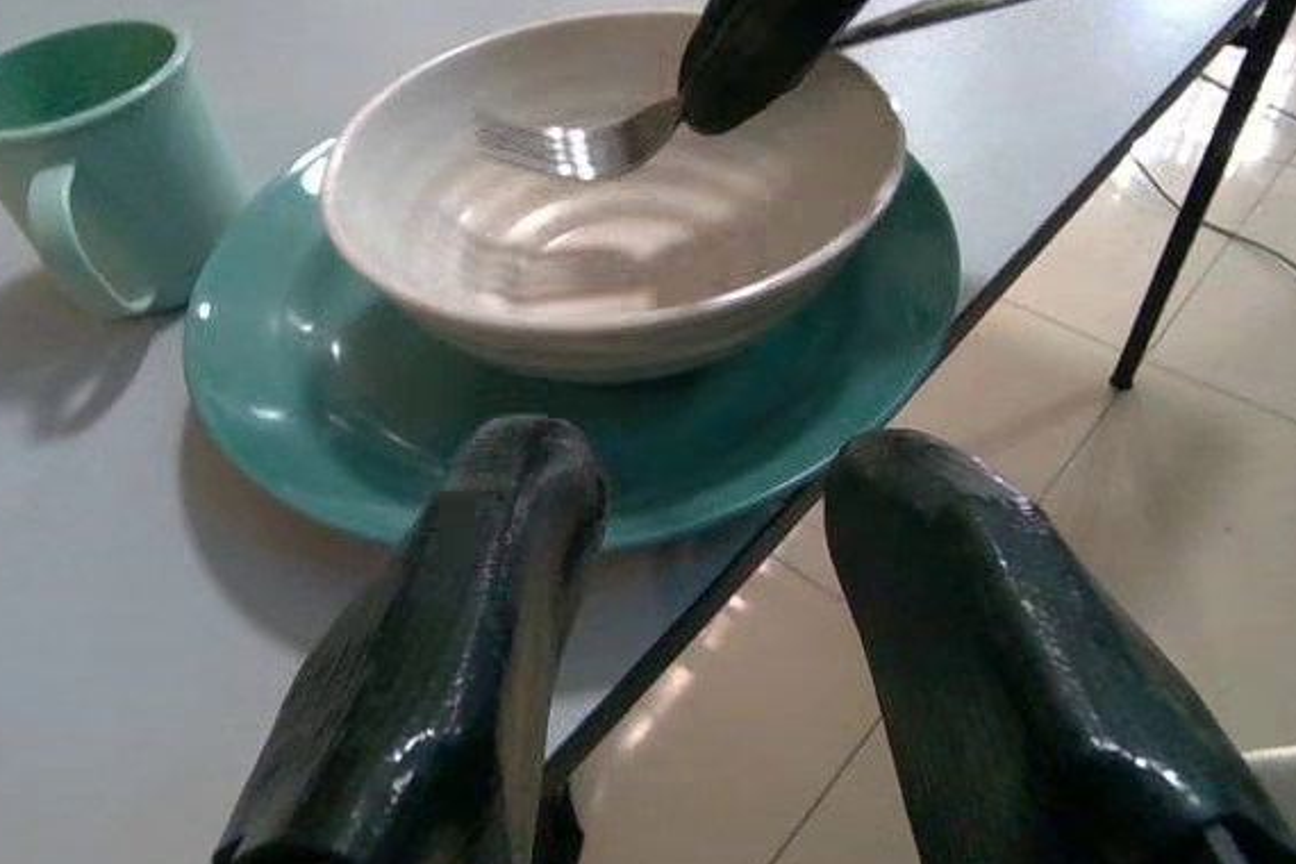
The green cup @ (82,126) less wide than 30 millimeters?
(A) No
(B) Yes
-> (A)
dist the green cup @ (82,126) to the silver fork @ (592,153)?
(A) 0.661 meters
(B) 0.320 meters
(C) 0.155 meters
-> (C)
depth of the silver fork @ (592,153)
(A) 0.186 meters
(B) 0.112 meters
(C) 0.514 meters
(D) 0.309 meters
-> (D)
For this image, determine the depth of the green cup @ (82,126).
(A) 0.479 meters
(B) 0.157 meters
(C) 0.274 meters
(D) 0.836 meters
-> (C)
